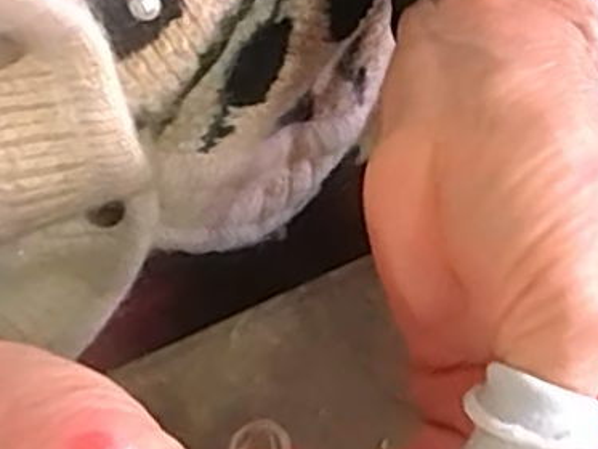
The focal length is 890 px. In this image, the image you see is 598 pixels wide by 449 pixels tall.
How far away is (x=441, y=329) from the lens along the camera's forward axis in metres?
0.207

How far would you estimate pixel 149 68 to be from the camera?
0.794 ft

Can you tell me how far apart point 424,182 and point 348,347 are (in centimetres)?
9.8

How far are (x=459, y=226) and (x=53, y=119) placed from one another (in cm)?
10.7

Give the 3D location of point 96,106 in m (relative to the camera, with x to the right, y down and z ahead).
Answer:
(-0.047, -0.029, 0.229)

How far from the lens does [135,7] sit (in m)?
0.237

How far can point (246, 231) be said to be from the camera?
0.338 metres

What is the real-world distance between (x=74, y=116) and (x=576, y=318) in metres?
0.133

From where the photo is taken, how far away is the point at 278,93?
0.302m

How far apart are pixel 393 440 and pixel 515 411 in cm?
11.2

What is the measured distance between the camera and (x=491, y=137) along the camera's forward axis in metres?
0.180

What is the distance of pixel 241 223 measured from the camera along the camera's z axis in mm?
334

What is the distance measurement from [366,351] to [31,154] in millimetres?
111

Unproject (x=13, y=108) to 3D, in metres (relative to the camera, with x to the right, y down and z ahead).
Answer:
(-0.067, -0.028, 0.231)

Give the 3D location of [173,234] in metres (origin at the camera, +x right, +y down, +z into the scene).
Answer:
(-0.042, 0.004, 0.327)

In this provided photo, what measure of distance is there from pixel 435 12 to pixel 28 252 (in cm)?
16.8

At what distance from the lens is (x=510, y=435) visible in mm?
163

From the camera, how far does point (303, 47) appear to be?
0.983 feet
